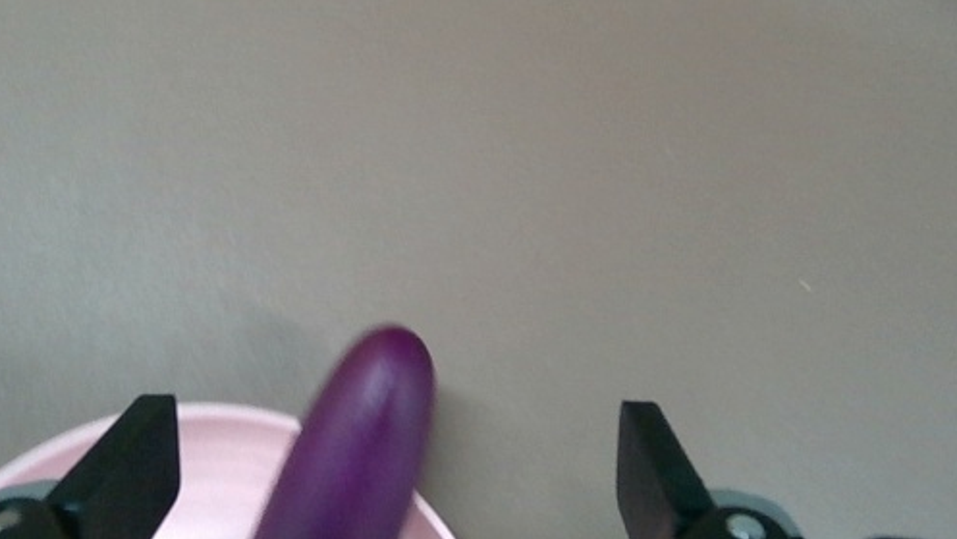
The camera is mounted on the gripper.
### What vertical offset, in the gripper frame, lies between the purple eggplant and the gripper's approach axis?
Down 3.4 cm.

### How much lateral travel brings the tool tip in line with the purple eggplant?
Left 1.9 cm.

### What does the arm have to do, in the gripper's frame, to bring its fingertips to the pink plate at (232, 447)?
Left 6.1 cm, down 4.0 cm, forward 8.0 cm.

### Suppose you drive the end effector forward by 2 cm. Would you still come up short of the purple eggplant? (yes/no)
Yes.

